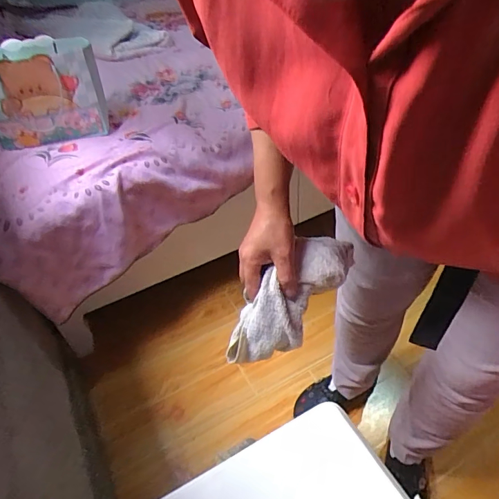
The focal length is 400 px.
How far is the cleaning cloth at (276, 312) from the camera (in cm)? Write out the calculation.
Endpoints: (330, 237), (246, 363)
Physical size ~ 20.0 cm
Size in pixels = sqrt((330 - 246)**2 + (363 - 237)**2) = 151 px
Depth = focal length * physical size / size in pixels = 400 * 20.0 / 151 = 53.0 cm
